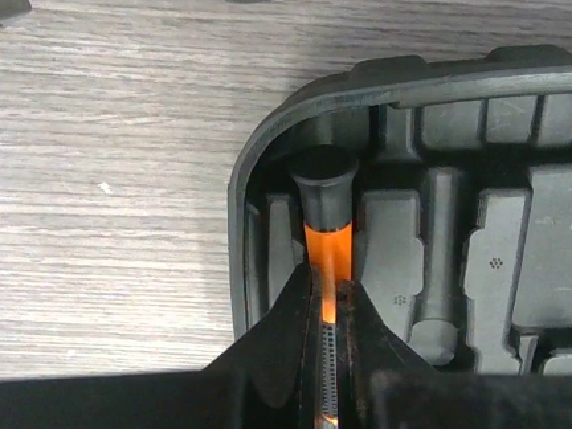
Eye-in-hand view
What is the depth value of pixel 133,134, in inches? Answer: 6.4 in.
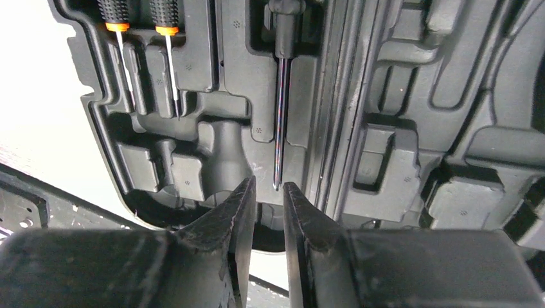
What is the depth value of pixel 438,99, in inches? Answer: 5.9 in.
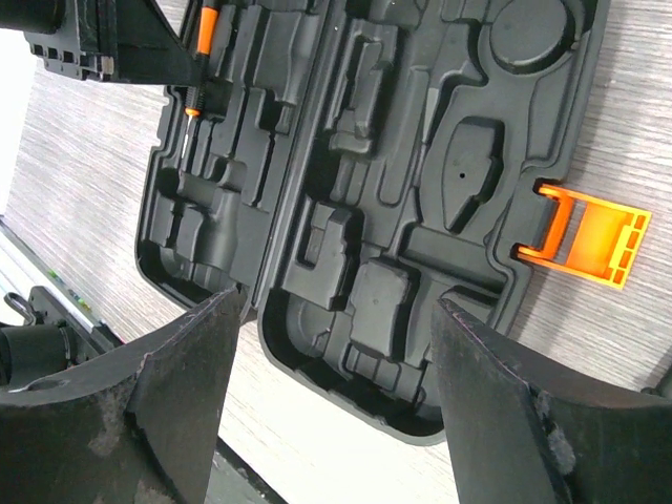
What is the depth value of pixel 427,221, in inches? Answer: 9.9 in.
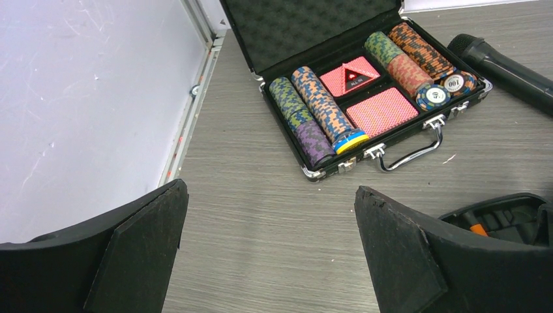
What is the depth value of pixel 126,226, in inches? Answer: 3.5 in.
